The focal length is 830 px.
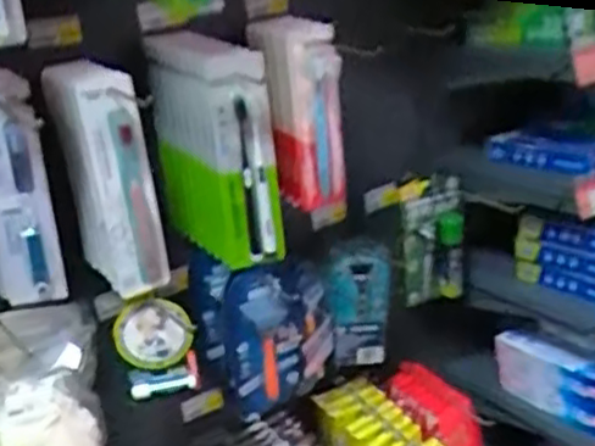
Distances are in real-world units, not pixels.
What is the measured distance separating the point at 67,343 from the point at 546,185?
2.054 ft

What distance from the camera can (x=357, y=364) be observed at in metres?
1.257

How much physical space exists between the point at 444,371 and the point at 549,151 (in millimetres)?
489

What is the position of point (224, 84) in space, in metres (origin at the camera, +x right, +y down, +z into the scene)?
(-0.078, -0.149, 0.894)

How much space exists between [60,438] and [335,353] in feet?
1.628

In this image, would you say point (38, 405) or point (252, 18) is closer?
point (38, 405)

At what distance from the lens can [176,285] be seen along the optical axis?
1.132 metres

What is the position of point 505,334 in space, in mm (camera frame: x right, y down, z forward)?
(332, 178, 1309)

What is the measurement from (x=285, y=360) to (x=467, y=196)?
0.417 meters

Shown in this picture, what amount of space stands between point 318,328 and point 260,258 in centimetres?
30.5

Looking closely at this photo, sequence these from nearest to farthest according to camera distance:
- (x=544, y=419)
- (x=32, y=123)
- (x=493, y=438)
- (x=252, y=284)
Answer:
(x=32, y=123), (x=252, y=284), (x=544, y=419), (x=493, y=438)

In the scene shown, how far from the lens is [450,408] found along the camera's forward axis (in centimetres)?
126.5

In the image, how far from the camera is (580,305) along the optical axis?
1102mm

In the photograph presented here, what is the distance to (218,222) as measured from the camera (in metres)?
0.982

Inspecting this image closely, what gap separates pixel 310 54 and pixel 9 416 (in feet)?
1.810

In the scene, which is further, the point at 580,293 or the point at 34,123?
the point at 580,293

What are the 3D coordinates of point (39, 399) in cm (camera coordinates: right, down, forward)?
(-27.5, 18.8, 89.7)

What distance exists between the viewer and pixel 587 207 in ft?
3.489

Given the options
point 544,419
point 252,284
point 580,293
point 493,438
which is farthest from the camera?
point 493,438

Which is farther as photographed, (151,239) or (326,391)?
(326,391)

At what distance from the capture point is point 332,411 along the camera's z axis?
1.246 meters

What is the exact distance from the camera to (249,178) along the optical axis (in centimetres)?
94.1

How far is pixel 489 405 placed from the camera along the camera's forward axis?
1391 mm
